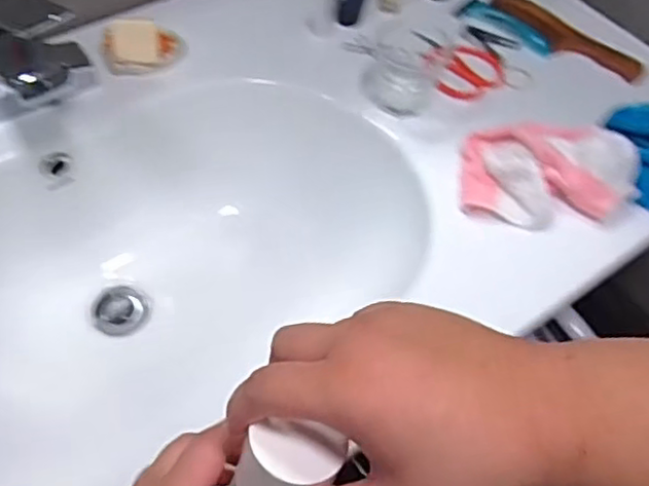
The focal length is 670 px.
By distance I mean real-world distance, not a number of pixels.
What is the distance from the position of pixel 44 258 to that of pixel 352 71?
36.9 centimetres

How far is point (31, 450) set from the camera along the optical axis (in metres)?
0.648

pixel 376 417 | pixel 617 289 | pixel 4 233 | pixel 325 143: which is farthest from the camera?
pixel 617 289

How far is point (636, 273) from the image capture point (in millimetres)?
878

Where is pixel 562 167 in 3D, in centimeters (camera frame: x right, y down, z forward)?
(20.9, -6.7, 61.1)

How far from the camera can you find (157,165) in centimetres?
68.6

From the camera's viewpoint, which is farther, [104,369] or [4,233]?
[104,369]

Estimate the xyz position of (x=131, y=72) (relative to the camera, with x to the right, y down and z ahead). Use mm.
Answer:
(-192, -170, 645)

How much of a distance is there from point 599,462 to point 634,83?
591 mm

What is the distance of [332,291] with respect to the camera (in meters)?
0.738

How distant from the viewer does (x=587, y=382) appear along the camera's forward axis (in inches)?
9.20

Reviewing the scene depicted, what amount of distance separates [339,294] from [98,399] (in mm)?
282

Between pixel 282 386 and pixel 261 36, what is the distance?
53.2cm

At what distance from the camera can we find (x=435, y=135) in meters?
0.655

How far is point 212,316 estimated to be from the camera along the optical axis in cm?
73.9

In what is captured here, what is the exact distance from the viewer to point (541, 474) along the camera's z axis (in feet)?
0.759

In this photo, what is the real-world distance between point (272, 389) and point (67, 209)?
0.476 meters

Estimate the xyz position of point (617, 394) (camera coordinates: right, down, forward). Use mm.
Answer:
(95, 49, 230)

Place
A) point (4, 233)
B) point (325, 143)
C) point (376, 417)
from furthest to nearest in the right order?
point (325, 143), point (4, 233), point (376, 417)

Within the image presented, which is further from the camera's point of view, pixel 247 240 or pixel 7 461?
pixel 247 240

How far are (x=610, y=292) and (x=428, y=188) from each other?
36.7 cm

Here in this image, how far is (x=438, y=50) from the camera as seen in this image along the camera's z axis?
685mm

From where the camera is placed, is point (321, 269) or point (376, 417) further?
point (321, 269)
